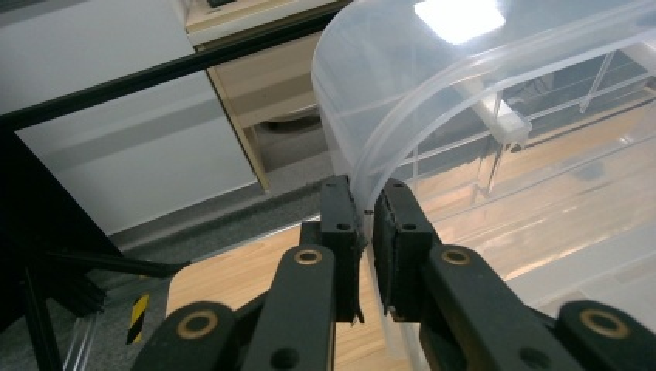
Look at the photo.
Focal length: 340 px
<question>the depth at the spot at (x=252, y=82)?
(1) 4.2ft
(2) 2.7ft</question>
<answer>(1) 4.2ft</answer>
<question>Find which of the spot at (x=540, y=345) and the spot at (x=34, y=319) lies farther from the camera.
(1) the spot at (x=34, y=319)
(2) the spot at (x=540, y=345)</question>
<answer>(1) the spot at (x=34, y=319)</answer>
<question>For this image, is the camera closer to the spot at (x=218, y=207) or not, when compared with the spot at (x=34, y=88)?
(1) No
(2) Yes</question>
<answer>(1) No</answer>
